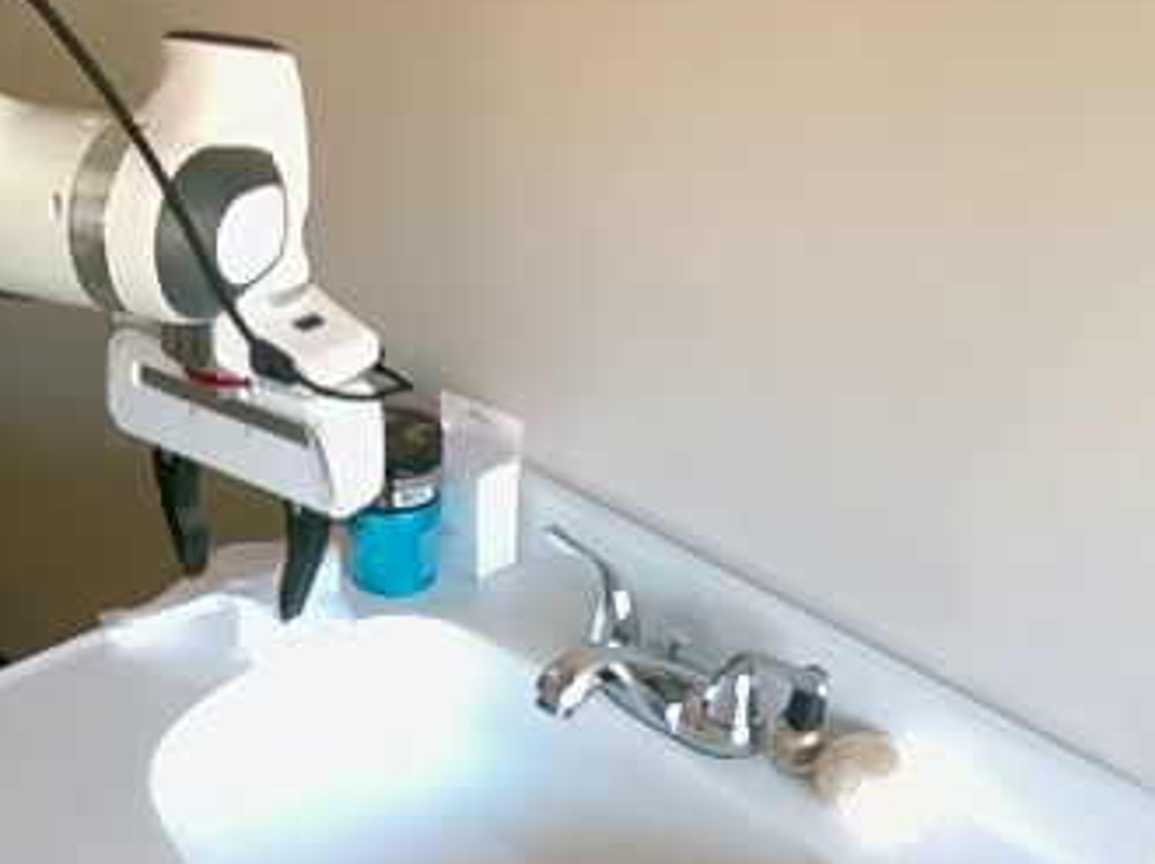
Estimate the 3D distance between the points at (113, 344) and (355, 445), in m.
0.186
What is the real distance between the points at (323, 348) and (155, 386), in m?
0.142
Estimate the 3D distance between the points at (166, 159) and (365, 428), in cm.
19.6
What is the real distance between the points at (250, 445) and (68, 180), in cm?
20.7
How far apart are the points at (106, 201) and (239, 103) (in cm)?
9.6
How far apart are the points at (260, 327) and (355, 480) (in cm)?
10.1
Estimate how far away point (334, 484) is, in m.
0.788
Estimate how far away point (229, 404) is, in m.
0.818
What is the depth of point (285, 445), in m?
0.802
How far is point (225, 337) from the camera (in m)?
0.762
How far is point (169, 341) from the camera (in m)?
0.785
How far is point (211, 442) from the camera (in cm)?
83.8
